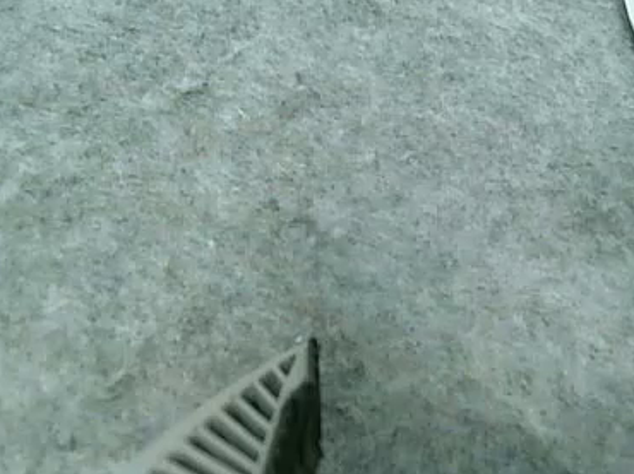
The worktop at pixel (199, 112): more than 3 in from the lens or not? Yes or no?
yes

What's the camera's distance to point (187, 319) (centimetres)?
roughly 17.6 cm

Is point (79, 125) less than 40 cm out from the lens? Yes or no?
yes

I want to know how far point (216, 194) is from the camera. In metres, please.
roughly 0.196 m

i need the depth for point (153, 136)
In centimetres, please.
roughly 20.0 cm

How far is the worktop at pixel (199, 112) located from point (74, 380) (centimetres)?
roughly 7.9 cm

